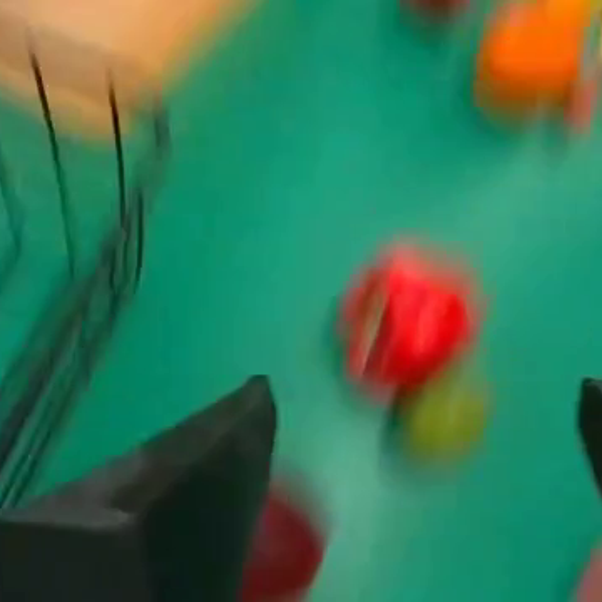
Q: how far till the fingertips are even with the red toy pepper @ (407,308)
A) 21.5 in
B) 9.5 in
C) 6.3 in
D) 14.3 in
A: C
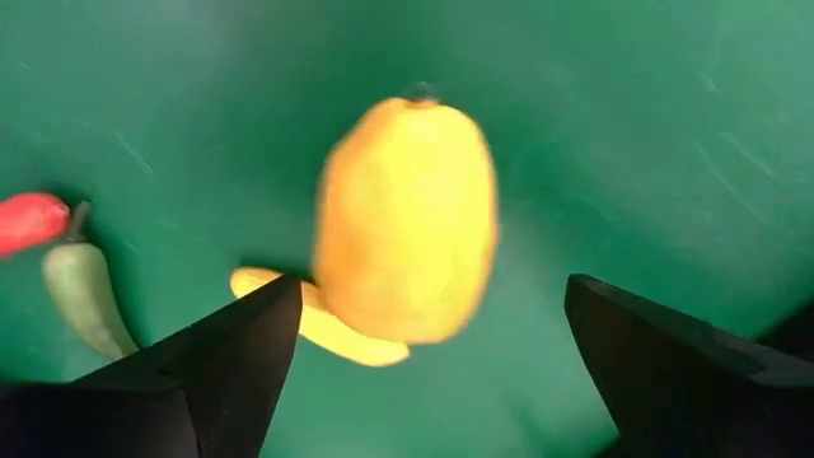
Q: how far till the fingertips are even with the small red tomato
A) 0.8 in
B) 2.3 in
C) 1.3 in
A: A
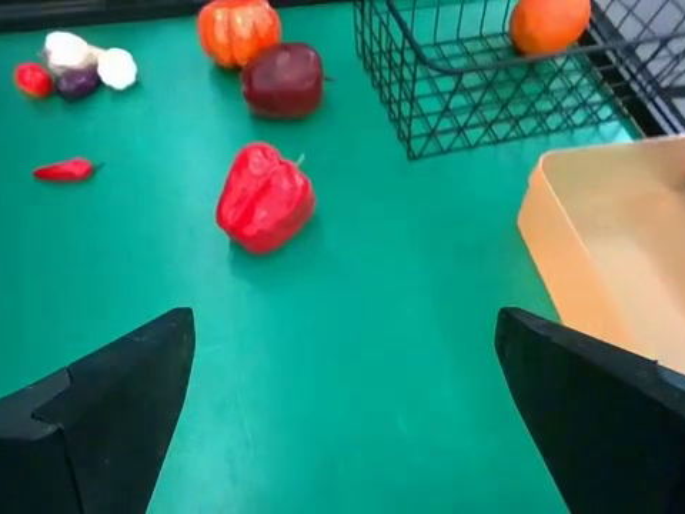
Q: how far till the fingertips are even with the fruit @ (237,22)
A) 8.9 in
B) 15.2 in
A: B
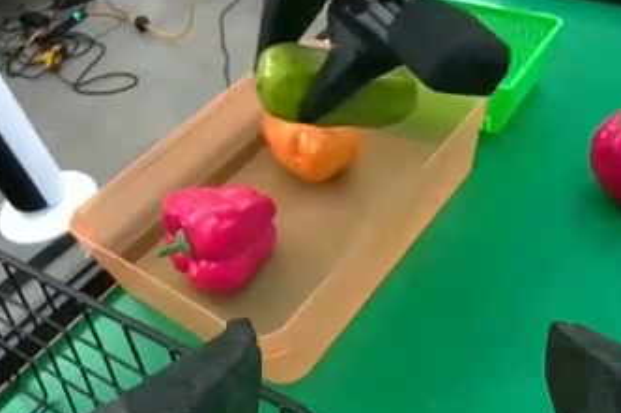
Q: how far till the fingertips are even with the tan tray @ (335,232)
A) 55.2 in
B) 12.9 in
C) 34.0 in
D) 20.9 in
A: B
